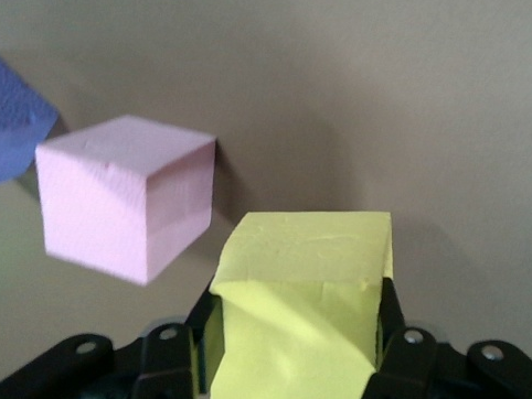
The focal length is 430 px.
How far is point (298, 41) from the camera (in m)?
0.215
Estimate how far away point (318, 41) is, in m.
0.213
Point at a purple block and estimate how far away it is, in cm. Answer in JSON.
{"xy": [12, 118], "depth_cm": 24.1}
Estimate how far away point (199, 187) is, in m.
0.239
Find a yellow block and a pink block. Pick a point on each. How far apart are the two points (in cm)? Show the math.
Yellow block: at (297, 282), depth ≈ 13.4 cm
Pink block: at (125, 183), depth ≈ 19.1 cm
Difference in the image plane ≈ 8.6 cm
Depth difference = 19.1 - 13.4 = 5.7 cm
Distance = √(difference in the image plane² + depth difference²) = √(8.6² + 5.7²) = 10.3 cm
